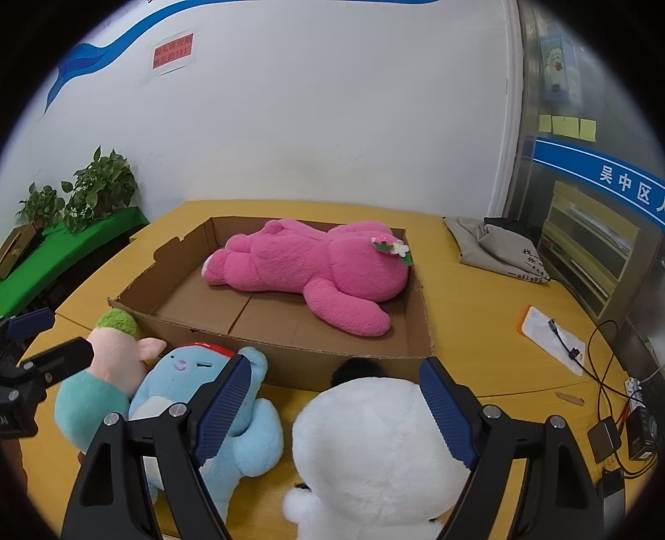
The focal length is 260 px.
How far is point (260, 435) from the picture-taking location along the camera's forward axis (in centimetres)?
19.6

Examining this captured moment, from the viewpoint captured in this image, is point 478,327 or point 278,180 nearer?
point 478,327

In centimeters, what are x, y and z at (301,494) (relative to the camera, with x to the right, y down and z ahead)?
(-2.8, 17.4, 16.1)

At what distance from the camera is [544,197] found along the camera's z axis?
26.09 inches

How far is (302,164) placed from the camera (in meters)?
0.865

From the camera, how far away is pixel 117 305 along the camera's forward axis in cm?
26.1

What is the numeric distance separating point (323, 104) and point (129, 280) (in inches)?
31.89

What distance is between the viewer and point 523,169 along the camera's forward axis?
724mm

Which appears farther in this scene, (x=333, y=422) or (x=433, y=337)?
(x=433, y=337)

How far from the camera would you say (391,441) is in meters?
0.139

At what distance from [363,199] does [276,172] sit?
0.349 m

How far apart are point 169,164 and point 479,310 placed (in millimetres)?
1252

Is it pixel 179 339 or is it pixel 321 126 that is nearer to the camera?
pixel 179 339

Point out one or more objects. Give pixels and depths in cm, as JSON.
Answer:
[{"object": "white plush", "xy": [373, 452], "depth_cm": 13.7}]

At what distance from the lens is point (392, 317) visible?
404mm

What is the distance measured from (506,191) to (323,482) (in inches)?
43.66

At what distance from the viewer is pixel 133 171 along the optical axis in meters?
0.873

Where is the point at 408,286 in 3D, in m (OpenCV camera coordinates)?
(0.122, -0.001, 0.405)
